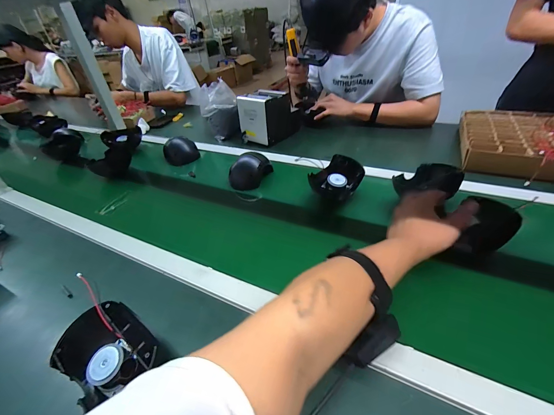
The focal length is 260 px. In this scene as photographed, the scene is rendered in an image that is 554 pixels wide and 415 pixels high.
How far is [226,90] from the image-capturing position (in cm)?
94.8

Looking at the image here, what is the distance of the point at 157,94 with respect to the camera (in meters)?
1.24

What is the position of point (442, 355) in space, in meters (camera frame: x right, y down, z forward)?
(0.569, 0.511, 0.907)

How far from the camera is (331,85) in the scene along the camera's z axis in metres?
1.05

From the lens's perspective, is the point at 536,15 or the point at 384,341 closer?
the point at 384,341

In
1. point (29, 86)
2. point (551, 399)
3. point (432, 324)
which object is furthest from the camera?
point (29, 86)

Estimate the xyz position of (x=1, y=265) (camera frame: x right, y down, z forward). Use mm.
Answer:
(-559, 118, 535)

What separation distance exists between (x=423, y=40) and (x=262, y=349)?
0.98 meters

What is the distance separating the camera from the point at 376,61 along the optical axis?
90.7 centimetres

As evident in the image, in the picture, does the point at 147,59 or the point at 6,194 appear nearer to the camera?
the point at 6,194

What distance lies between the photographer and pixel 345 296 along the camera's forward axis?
0.23 metres

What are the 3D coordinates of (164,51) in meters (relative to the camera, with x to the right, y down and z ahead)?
(-0.519, -0.720, 1.214)

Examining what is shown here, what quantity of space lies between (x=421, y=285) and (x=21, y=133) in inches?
76.40

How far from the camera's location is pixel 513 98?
845mm

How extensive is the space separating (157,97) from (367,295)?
1.32 metres

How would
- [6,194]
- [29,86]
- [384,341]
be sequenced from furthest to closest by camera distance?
[29,86] → [6,194] → [384,341]

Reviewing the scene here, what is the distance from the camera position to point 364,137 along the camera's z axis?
3.234 feet

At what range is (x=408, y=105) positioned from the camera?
0.86 m

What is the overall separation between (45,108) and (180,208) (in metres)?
1.60

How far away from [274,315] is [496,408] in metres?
0.29

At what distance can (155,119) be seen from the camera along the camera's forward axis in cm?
123.2

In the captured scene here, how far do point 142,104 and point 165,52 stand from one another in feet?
0.88

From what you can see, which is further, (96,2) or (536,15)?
(96,2)
